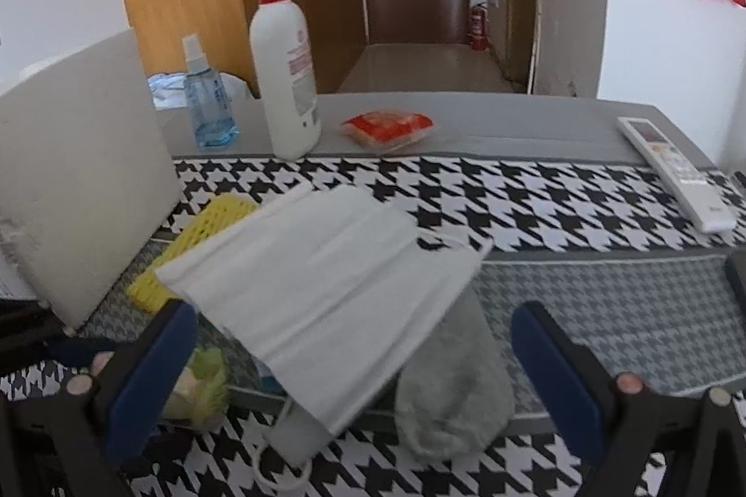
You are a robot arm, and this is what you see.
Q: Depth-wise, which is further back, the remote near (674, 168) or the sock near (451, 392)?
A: remote
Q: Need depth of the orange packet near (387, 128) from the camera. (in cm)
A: 34.5
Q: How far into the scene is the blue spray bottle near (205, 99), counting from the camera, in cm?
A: 37.4
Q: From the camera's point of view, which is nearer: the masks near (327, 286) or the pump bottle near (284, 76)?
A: masks
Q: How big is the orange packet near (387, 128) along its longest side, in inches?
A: 3.3
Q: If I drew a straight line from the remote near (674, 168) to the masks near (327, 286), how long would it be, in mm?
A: 321
